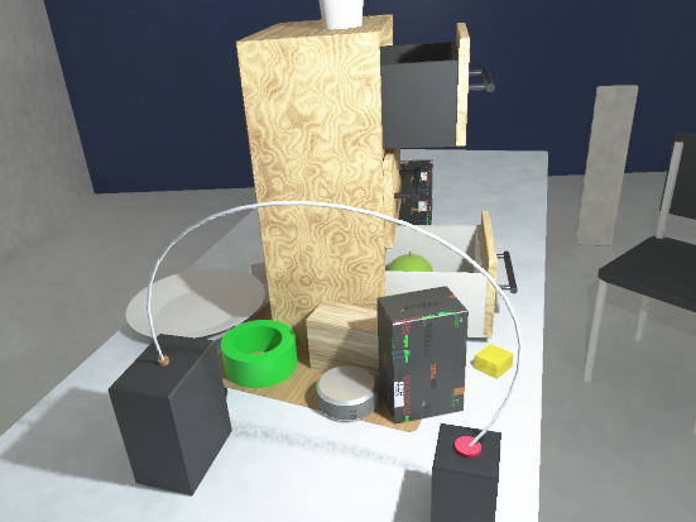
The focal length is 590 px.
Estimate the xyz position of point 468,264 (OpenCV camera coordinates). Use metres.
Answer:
(0.213, 0.007, 1.076)

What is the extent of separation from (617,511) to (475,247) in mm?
1169

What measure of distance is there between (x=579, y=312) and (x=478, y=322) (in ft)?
6.474

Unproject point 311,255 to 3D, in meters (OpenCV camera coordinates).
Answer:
(-0.056, -0.007, 0.880)

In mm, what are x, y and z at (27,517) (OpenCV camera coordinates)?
(-381, 305, 665)

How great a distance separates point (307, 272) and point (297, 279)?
0.022 m

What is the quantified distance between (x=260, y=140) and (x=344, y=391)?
0.362 meters

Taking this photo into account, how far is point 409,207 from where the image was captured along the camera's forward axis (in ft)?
3.635

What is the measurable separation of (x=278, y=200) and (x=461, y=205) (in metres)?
0.726

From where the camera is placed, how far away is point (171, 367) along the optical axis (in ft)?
2.195

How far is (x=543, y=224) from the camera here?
52.70 inches

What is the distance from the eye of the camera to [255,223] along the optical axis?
1.440 metres

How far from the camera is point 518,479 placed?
2.294ft

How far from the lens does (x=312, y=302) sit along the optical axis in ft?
3.010

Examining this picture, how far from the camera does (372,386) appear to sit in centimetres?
80.5

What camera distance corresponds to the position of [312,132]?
79.4 cm

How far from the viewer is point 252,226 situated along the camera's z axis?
55.91 inches

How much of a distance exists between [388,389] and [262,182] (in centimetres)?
33.8
